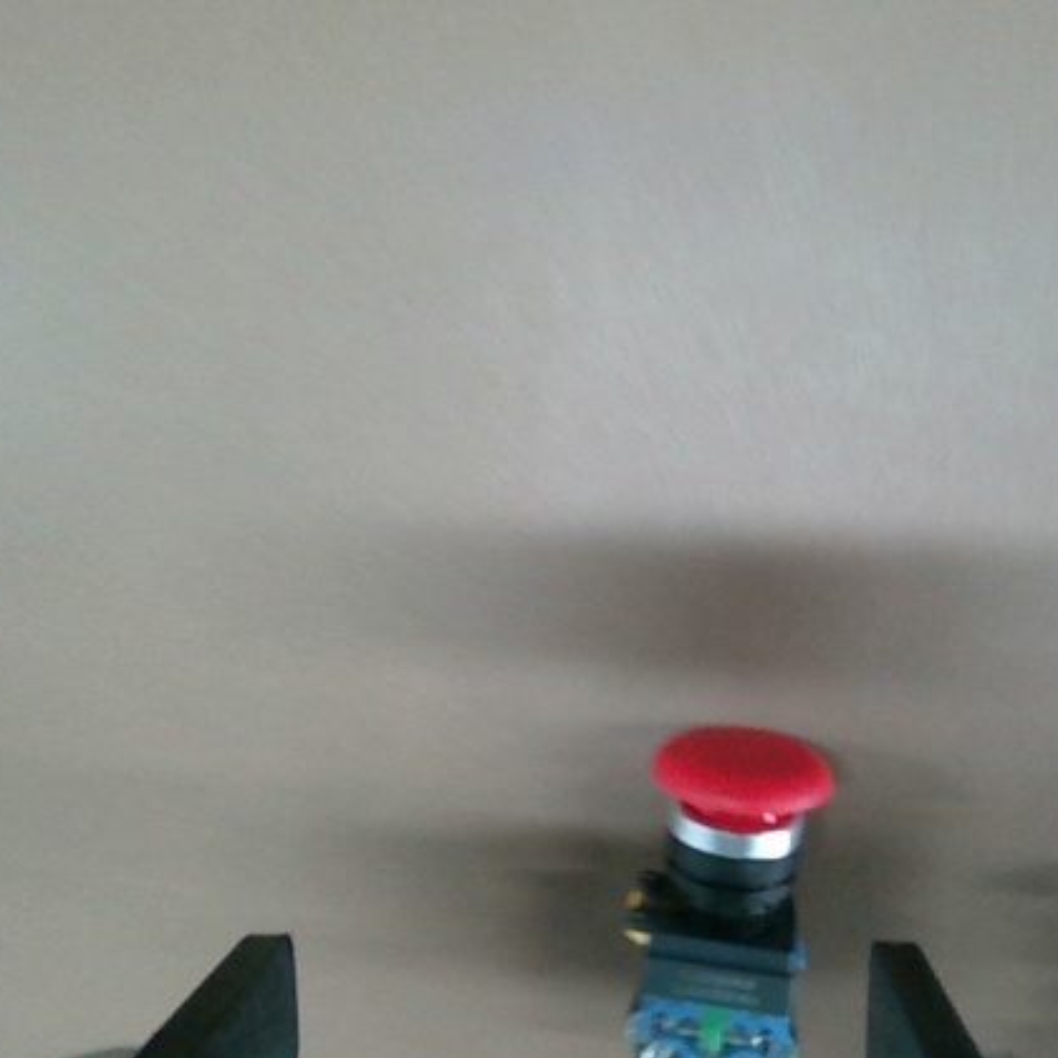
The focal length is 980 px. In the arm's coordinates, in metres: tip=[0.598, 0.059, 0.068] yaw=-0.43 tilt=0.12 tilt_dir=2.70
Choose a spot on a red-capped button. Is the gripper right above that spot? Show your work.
Red-capped button: pixel (741, 781)
Going straight down, the gripper lands at: (643, 827)
Error right in the picture: about 0.024 m
Error up in the picture: about 0.020 m
Picture right, in the arm's axes = (cos(yaw), sin(yaw)) = (cos(-0.43), sin(-0.43)) = (0.909, -0.417)
Picture up, in the arm's axes = (-sin(yaw), cos(yaw)) = (0.417, 0.909)
Move = error right * picture right + error up * picture up = 0.024 * (0.909, -0.417) + 0.020 * (0.417, 0.909) = (0.030, 0.008) m
New position = tip + move = (0.598, 0.059) + (0.030, 0.008) = (0.628, 0.067) m
Length of the move = sqrt(0.030^2 + 0.008^2) = 0.031 m
Lined up (within 0.02 m)? 0.031 >= 0.02, so no
